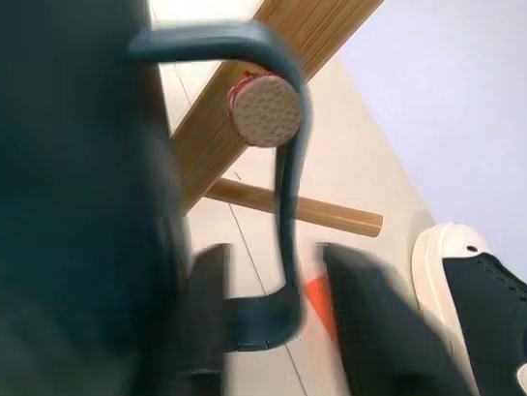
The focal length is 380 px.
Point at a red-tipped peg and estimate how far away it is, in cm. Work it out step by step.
Position in the image: (264, 108)
Edge pixels: (228, 109), (299, 109)
Span in pixels = 299 - 228 = 71 px
Real span ≈ 1.2 cm
Depth = focal length * real span / span in pixels = 380 * 1.2 / 71 = 6.4 cm
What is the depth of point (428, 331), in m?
0.065
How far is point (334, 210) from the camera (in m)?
0.158
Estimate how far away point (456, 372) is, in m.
0.060
